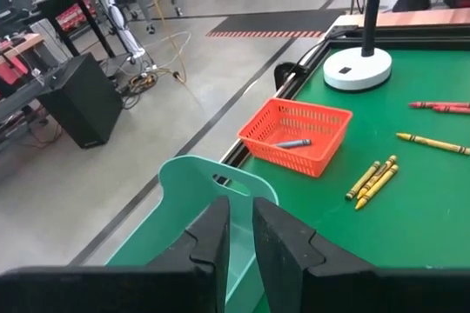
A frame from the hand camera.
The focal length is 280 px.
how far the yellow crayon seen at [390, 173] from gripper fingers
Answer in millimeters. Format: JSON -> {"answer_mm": 368}
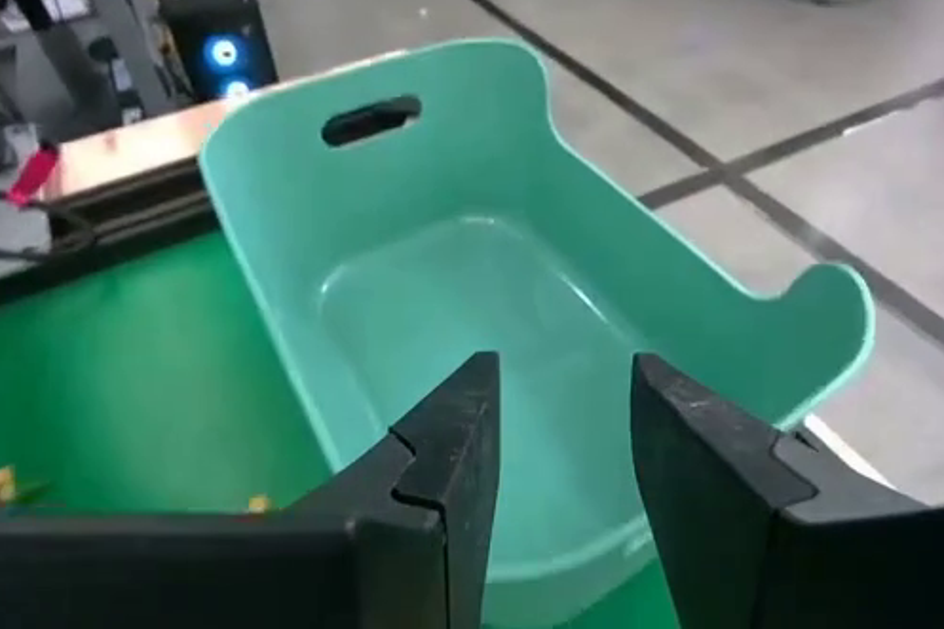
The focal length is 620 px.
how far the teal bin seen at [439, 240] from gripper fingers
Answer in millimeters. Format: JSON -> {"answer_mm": 309}
